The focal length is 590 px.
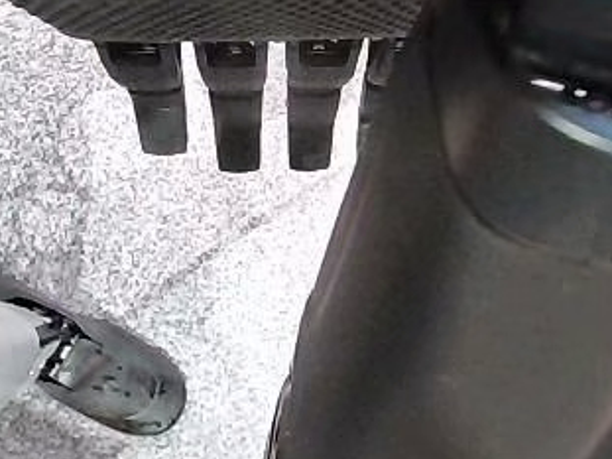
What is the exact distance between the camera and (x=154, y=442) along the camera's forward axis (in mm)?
473

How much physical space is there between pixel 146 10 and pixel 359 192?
0.156ft

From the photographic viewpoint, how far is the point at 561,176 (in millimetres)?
49

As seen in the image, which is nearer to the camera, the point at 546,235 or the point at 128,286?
the point at 546,235

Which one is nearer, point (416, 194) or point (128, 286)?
point (416, 194)

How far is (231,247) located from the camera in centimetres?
51.2

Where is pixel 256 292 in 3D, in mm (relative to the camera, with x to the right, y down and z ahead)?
(-45, 56, 515)

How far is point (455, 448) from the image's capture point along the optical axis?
0.069 metres

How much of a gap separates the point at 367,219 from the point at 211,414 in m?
0.462

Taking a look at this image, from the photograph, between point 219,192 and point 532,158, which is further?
point 219,192

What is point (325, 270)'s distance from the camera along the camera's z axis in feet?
0.240

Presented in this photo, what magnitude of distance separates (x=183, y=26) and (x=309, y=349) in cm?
5.6

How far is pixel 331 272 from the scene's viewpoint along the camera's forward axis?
7.1 cm

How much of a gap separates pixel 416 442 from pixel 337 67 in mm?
100

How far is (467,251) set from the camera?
54mm

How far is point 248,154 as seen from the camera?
19.4 centimetres

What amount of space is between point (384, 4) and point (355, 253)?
1.60 inches

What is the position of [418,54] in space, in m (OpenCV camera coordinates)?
(0.011, -0.017, 0.059)

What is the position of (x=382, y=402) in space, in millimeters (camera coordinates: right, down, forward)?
(8, 19, 67)

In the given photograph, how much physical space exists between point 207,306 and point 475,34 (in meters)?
0.464

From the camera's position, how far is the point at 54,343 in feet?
1.364
